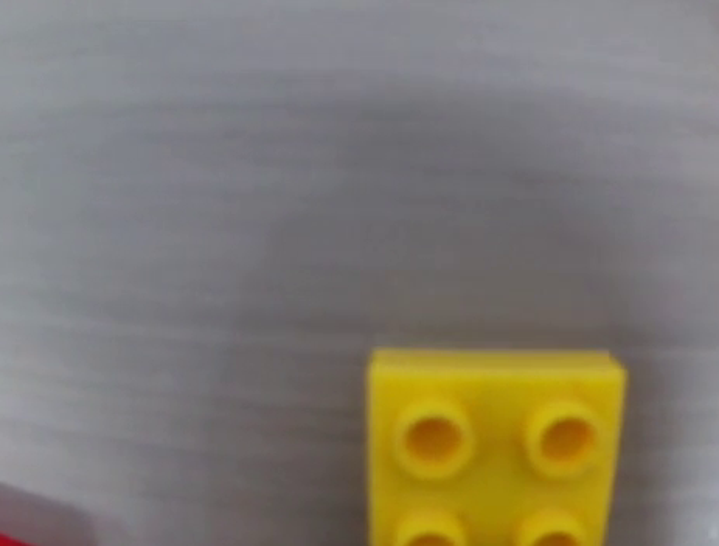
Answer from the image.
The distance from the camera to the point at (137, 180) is 0.08 m.
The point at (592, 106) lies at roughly 0.08 m from the camera.
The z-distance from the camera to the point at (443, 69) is 0.08 m.
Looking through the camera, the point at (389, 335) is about 0.08 m away.
